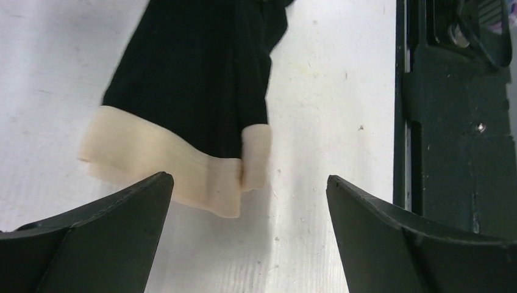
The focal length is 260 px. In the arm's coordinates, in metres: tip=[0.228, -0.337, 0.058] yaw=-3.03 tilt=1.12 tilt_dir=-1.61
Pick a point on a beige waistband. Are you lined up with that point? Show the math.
Beige waistband: pixel (183, 168)
Where the gripper would land if it went straight down: (237, 183)
Gap right in the image ≈ -0.035 m
Gap up in the image ≈ 0.009 m
Image right, in the arm's axes = (cos(yaw), sin(yaw)) = (cos(-3.03), sin(-3.03)) = (-0.994, -0.111)
Image up, in the arm's axes = (-sin(yaw), cos(yaw)) = (0.111, -0.994)
Move = gap right · image right + gap up · image up = -0.035 · (-0.994, -0.111) + 0.009 · (0.111, -0.994) = (0.036, -0.005) m
Goal = tip + move = (0.228, -0.337) + (0.036, -0.005) = (0.264, -0.342) m
Length of the move = √(0.036² + (-0.005)²) = 0.036 m
Lined up (within 0.02 m)? 0.036 ≥ 0.02, so no
